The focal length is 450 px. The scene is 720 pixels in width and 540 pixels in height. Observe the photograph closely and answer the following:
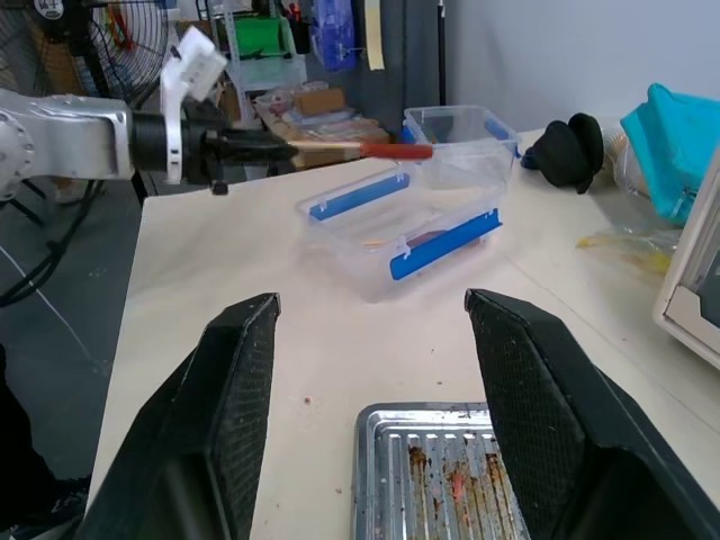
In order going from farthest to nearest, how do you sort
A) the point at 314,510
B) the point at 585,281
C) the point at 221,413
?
1. the point at 585,281
2. the point at 314,510
3. the point at 221,413

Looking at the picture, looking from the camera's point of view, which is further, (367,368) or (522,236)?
(522,236)

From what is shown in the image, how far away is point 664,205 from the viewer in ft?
1.455

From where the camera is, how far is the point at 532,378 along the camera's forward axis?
69 mm

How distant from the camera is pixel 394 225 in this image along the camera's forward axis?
0.562 meters

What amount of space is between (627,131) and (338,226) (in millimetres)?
371

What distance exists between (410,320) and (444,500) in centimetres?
16.9

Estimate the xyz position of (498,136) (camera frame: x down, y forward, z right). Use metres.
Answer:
(-0.202, 0.680, 0.221)

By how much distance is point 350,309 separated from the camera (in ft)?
1.366

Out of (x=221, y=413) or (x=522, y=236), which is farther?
(x=522, y=236)

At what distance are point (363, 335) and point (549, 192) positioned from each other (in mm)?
371

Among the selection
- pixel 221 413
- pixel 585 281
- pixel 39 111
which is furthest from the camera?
pixel 585 281

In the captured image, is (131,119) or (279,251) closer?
(131,119)

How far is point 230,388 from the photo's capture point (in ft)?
0.211

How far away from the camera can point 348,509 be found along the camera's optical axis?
0.263 meters

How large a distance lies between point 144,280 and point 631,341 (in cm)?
46.8

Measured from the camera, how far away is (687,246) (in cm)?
31.5

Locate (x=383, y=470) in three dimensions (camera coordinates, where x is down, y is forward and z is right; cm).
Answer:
(12.5, 27.5, 1.8)

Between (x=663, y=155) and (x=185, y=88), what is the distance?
1.567ft

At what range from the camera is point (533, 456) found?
68mm

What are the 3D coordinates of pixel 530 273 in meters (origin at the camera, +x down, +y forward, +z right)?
(0.006, 0.460, 0.182)

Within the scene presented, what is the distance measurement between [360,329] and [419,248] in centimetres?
9.0

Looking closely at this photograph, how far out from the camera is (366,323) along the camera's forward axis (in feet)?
1.314
